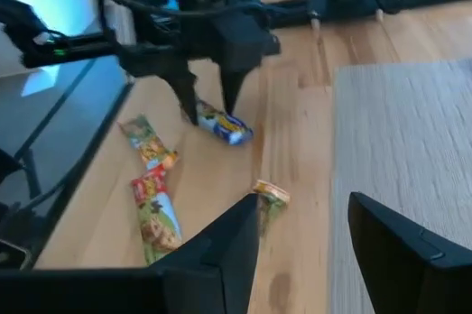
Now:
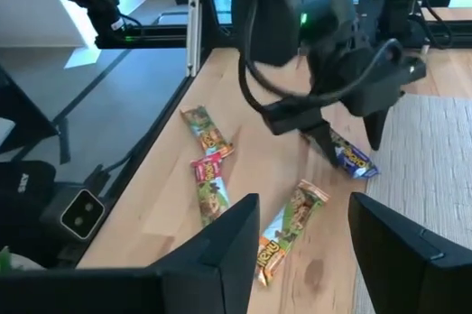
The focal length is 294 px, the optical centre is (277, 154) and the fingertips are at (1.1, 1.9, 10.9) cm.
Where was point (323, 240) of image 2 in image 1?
[287, 248]
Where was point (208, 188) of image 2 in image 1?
[150, 208]
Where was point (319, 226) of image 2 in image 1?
[281, 233]
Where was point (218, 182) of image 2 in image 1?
[161, 199]
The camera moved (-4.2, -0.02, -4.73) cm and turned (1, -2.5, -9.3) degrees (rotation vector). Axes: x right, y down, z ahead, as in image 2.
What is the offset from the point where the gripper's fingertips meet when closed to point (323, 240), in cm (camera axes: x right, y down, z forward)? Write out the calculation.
In image 1: (287, 248)
Lens distortion: small
Without the rotation = (287, 248) rotated by (-1, 2.5, 9.3) degrees = (284, 255)
Shift in x = 284 - 323 = -39 px
Pixels from centre = 284 - 277 = 7 px
Depth = (focal length * move right - pixels from centre * move ahead) / shift = (294 * (-4.2) - 7 * (-4.73)) / (-39) = (-1234.8 - (-33.11)) / (-39) = -1201.69 / (-39) = 30.8 cm
Right of the camera = (x - centre x) * depth / focal length = (323 - 277) * 30.8 / 294 = 4.8 cm
Down from the camera = (y - centre y) * depth / focal length = (240 - 154) * 30.8 / 294 = 9.0 cm
Offset = (right, down, depth) - fingertips = (4.8, 9.0, 30.8) - (1.1, 1.9, 10.9) = (3.7, 7.1, 19.9) cm
Between the fingers? no
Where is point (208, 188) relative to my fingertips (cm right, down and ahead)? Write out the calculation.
In image 1: (150, 208)
Lens distortion: small
Without the rotation = (150, 208) rotated by (-1, 2.5, 9.3) degrees = (157, 192)
Shift in x = 157 - 208 = -51 px
Pixels from centre = 157 - 277 = -120 px
Depth = (focal length * move right - pixels from centre * move ahead) / shift = (294 * (-4.2) - (-120) * (-4.73)) / (-51) = (-1234.8 - 567.6) / (-51) = -1802.4 / (-51) = 35.3 cm
Right of the camera = (x - centre x) * depth / focal length = (208 - 277) * 35.3 / 294 = -8.3 cm
Down from the camera = (y - centre y) * depth / focal length = (188 - 154) * 35.3 / 294 = 4.1 cm
Offset = (right, down, depth) - fingertips = (-8.3, 4.1, 35.3) - (1.1, 1.9, 10.9) = (-9.4, 2.2, 24.4) cm
Between the fingers? no
